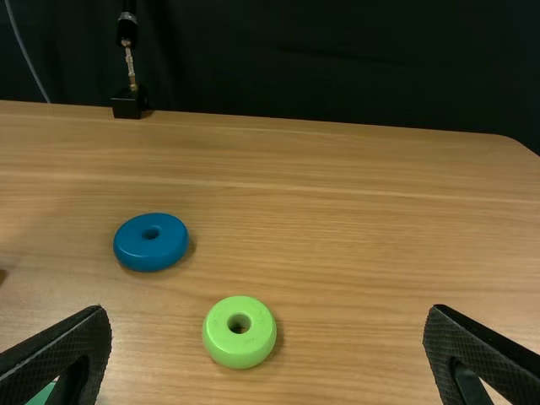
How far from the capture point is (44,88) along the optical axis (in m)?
0.707

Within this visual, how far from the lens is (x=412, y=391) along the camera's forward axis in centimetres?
22.4

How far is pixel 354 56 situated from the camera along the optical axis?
2.082 feet

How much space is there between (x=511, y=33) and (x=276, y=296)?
2.189 feet

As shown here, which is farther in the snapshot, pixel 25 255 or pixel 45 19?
pixel 45 19

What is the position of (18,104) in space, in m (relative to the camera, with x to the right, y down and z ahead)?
(-0.446, -0.182, 0.587)

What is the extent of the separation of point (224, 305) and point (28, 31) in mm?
727

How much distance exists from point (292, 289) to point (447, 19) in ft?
1.954

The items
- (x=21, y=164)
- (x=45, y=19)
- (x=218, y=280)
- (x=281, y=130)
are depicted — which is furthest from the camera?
(x=45, y=19)

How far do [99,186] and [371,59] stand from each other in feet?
1.780

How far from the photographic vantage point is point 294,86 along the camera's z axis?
676mm

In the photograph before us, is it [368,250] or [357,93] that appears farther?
[357,93]

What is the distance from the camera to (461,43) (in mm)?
607

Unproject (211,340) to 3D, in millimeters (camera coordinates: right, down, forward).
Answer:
(-36, 94, 224)

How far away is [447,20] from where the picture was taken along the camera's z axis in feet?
1.934

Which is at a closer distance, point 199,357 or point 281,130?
point 199,357

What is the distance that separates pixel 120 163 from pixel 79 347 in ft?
1.321

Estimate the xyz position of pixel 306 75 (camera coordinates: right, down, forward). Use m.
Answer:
(0.085, -0.261, 0.662)

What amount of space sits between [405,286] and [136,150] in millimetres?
393

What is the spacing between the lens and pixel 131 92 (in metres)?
0.575

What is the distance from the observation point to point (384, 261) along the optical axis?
32.5 cm

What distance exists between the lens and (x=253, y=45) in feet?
2.093

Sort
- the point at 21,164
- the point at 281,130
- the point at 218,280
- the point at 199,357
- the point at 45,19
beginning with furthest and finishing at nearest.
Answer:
the point at 45,19, the point at 281,130, the point at 21,164, the point at 218,280, the point at 199,357
